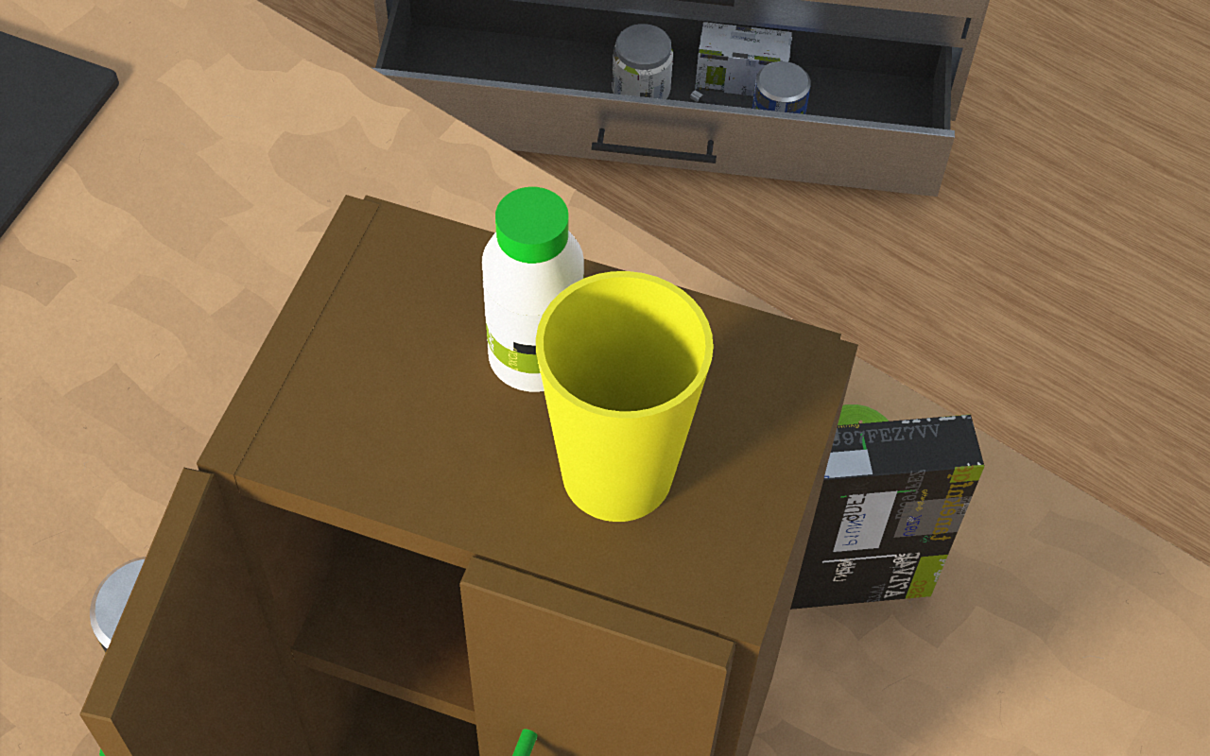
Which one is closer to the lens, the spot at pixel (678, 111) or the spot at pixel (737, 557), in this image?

I'd say the spot at pixel (737, 557).

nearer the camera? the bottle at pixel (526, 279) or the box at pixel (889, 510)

The bottle, I think.

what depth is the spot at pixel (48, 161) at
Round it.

The depth is 132 centimetres.

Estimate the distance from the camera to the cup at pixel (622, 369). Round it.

73 centimetres from the camera.

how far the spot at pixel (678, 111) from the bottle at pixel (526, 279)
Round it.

160 centimetres or so.

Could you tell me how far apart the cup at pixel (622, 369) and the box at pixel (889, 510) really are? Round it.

Approximately 36 centimetres.

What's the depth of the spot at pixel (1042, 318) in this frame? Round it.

It's roughly 226 centimetres from the lens.

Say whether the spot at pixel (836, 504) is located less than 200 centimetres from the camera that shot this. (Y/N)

Y

